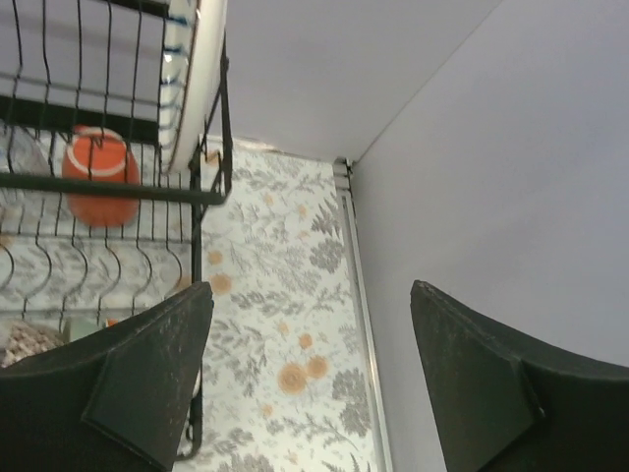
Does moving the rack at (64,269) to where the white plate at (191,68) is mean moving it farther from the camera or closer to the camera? closer
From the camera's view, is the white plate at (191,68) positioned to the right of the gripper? no
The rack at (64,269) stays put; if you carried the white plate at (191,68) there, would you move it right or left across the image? left
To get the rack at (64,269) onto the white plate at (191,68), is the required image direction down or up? up
